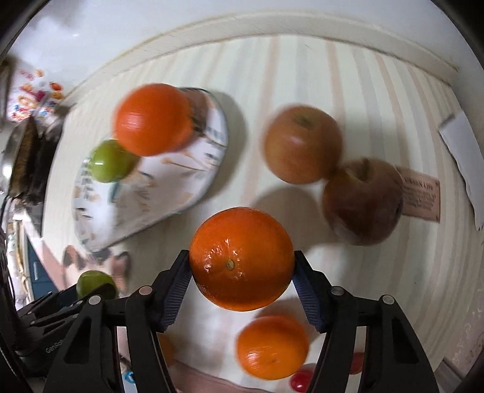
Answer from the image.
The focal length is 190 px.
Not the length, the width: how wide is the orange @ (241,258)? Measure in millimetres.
It's about 59 mm across.

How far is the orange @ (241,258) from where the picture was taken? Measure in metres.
It's 0.09 m away.

